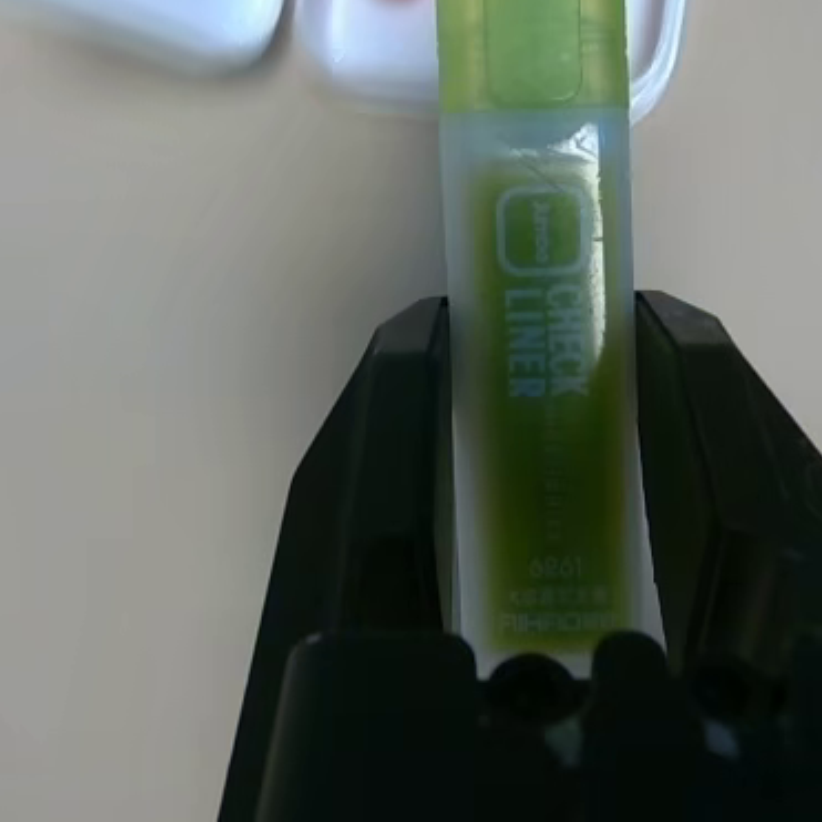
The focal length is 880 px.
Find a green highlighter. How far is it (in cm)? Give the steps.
Location: (530, 7)
Opposite edges: (449, 265), (631, 258)
Apparent size = sqrt((631 - 449)^2 + (265 - 258)^2) = 182 px
Physical size: about 2.4 cm
Distance = focal length * physical size / apparent size = 880 * 2.4 / 182 = 11.6 cm
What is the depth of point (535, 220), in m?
0.11
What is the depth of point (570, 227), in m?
0.11
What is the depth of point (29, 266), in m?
0.22
